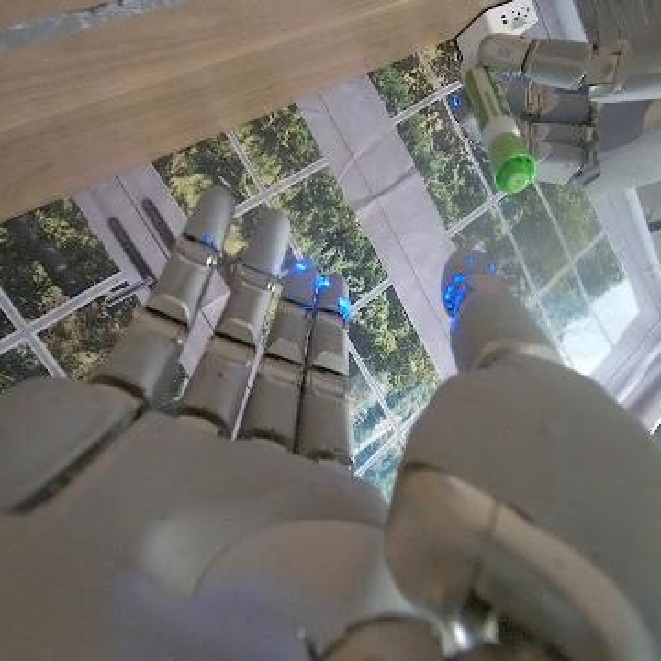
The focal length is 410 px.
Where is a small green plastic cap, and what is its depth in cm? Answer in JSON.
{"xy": [513, 166], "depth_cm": 18.8}
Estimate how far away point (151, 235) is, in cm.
51.0
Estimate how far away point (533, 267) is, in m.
0.799
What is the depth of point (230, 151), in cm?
55.8
